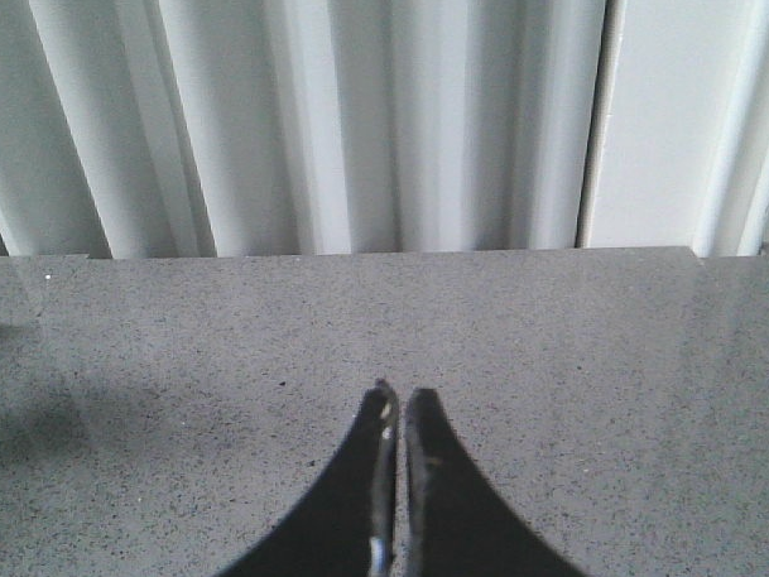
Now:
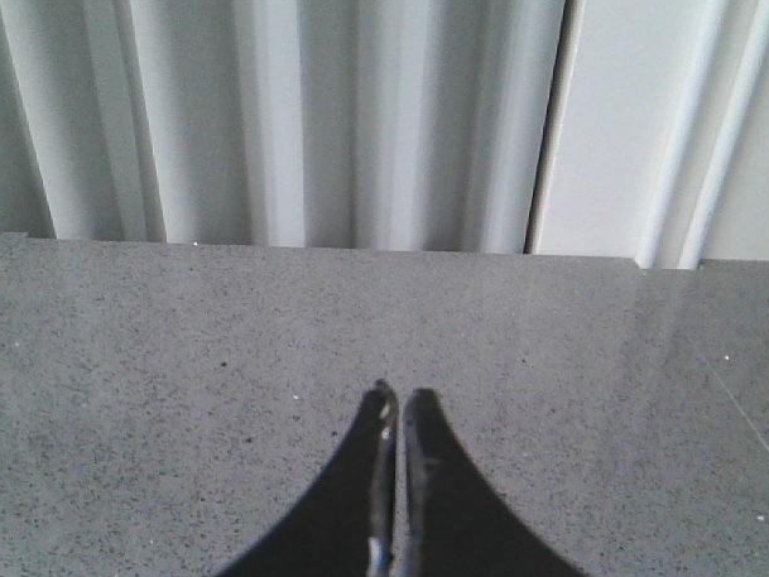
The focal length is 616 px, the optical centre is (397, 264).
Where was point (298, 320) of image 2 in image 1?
[351, 333]
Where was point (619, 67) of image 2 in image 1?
[668, 54]
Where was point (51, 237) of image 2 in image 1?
[110, 258]
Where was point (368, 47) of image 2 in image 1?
[404, 52]
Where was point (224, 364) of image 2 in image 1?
[283, 383]
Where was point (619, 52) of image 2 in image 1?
[667, 38]
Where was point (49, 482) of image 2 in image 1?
[130, 513]
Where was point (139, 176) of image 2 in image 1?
[188, 194]
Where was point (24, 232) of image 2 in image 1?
[85, 254]
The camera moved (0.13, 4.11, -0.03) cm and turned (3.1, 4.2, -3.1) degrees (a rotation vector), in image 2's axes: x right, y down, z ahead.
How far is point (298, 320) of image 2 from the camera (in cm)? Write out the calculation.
Match in image 1: (351, 333)
Lens distortion: small
Without the rotation = (351, 333) rotated by (-3.1, -4.2, 3.1) degrees = (300, 364)
Disparity in y = 364 - 320 = 44 px
Pixels from centre = 364 - 264 = 100 px
Depth = (focal length × move down - pixels from centre × move ahead) / disparity = (616 × 4.11 - 100 × (-0.03)) / 44 = (2531.76 - (-3)) / 44 = 2534.76 / 44 = 57.6 cm
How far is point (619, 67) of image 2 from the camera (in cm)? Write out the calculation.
Match in image 1: (668, 54)
Lens distortion: small
Without the rotation = (668, 54) rotated by (-3.1, -4.2, 3.1) degrees = (621, 109)
Disparity in y = 109 - 67 = 42 px
Pixels from centre = 109 - 264 = -155 px
Depth = (focal length × move down - pixels from centre × move ahead) / disparity = (616 × 4.11 - (-155) × (-0.03)) / 42 = (2531.76 - 4.65) / 42 = 2527.11 / 42 = 60.2 cm
